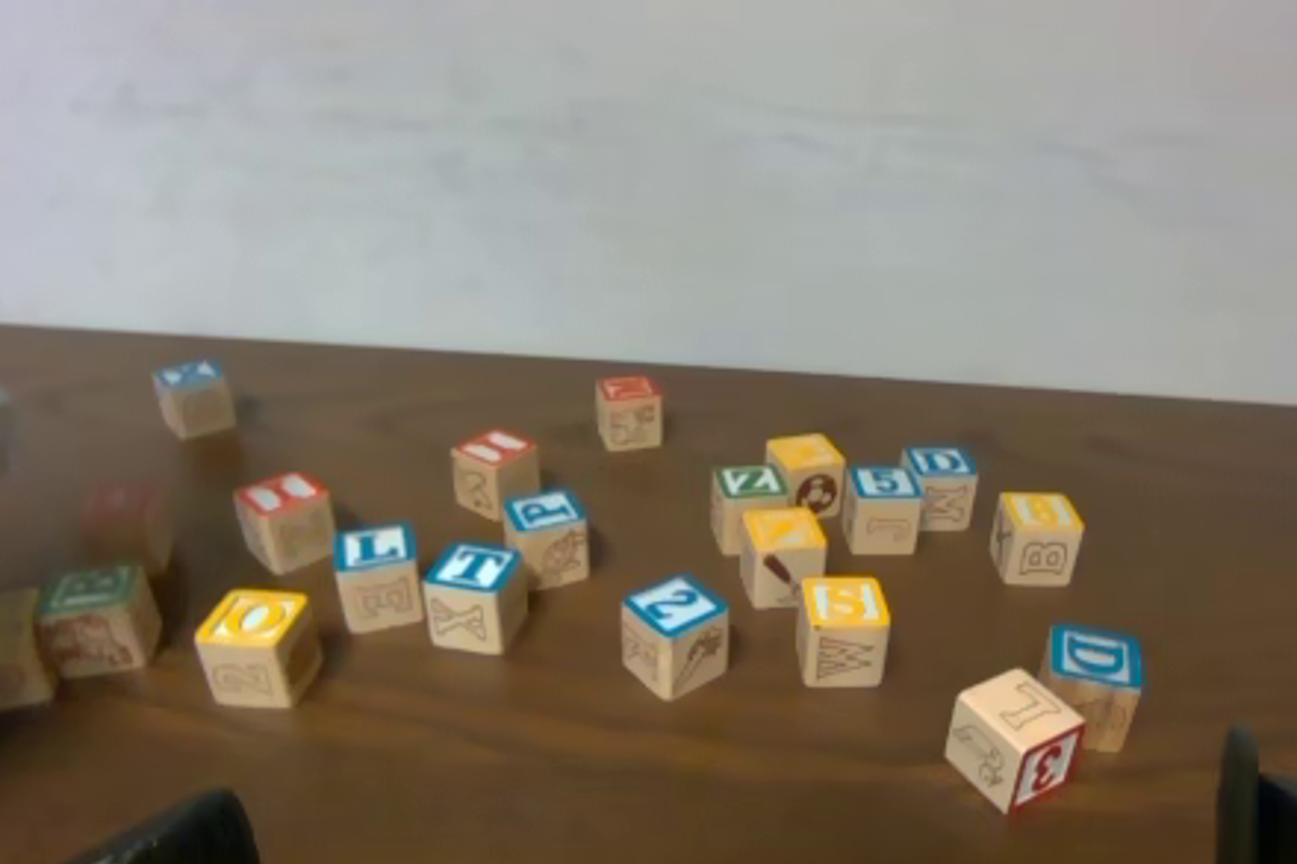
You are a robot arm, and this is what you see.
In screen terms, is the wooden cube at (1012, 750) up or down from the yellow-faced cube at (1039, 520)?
down
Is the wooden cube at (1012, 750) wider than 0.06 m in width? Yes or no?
no
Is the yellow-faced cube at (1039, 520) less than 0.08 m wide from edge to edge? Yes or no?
yes
